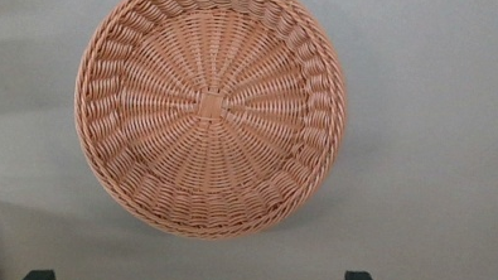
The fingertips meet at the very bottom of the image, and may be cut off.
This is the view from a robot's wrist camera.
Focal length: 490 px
The separation between the fingertips and the basket at <209, 101> measures 41.0 cm.
